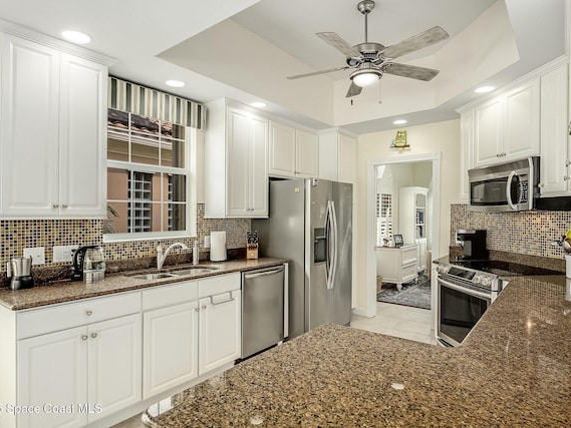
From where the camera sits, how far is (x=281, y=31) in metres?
3.31

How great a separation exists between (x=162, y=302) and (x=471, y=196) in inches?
116

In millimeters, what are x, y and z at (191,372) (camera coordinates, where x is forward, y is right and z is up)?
(2714, -735, -1237)

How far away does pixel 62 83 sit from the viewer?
7.58 ft

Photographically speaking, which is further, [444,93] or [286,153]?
[286,153]

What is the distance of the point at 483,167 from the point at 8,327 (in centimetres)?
377

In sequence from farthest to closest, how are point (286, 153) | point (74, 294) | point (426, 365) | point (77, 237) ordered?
1. point (286, 153)
2. point (77, 237)
3. point (74, 294)
4. point (426, 365)

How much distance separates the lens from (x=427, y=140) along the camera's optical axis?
431 cm

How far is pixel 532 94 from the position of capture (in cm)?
278

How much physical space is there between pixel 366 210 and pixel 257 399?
169 inches

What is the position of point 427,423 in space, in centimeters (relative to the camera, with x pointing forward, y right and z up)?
(70, 29, -42)

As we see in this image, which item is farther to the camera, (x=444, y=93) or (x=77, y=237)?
(x=444, y=93)

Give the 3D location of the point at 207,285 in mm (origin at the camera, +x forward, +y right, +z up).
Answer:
(2853, -641, -584)

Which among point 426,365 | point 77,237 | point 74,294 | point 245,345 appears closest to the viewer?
point 426,365

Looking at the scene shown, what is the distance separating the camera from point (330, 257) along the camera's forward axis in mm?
3992

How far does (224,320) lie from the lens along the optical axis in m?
2.99

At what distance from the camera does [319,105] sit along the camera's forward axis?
13.7 ft

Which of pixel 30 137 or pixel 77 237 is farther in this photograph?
pixel 77 237

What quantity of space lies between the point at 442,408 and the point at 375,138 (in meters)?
4.38

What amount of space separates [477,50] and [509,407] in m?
3.12

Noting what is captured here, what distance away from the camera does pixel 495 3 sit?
2.79 m

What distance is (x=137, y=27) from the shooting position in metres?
2.13

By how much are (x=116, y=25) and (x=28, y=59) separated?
61 cm
